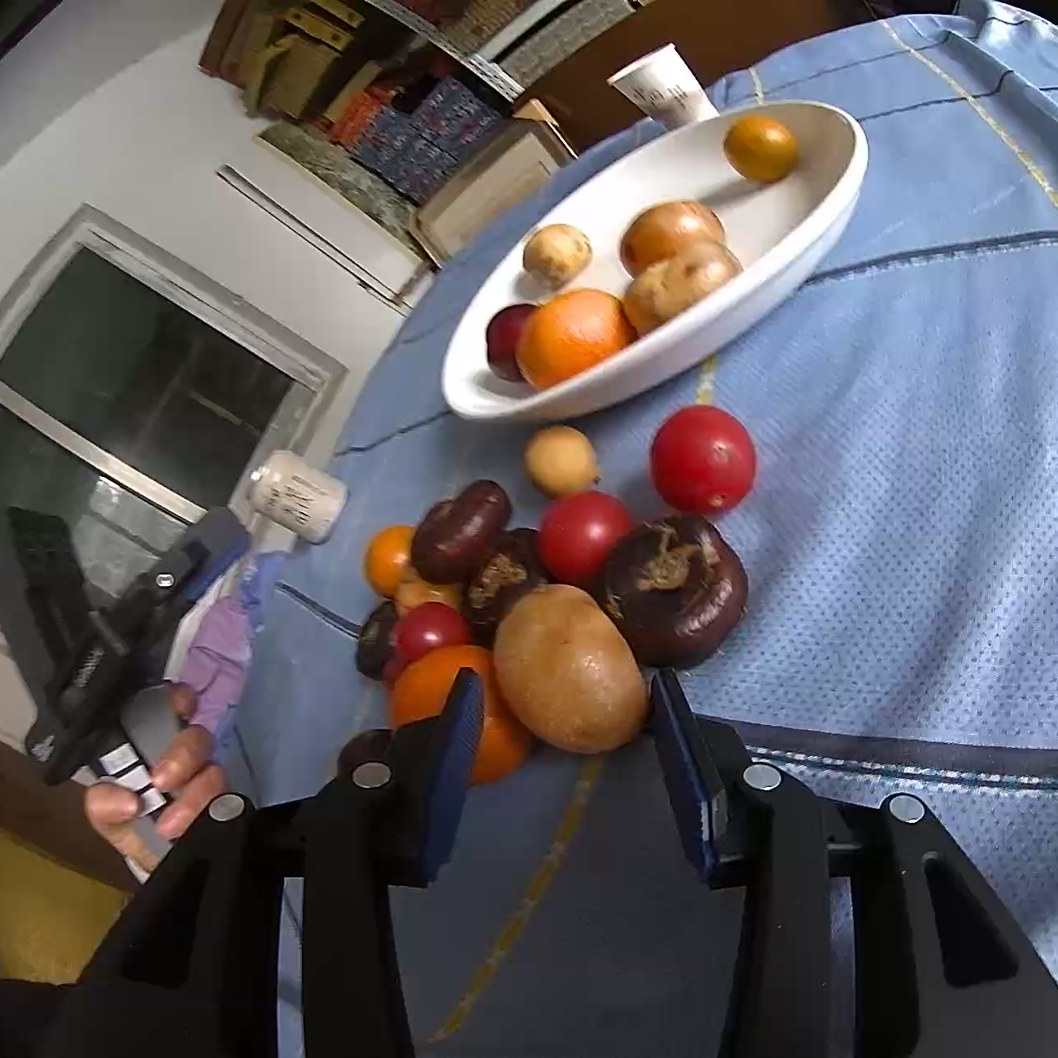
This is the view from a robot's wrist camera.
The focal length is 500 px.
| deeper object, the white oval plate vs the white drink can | the white drink can |
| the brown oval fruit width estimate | 3.2 cm |
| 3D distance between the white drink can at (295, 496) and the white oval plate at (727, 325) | 39.5 cm |
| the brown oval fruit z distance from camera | 10.7 cm |
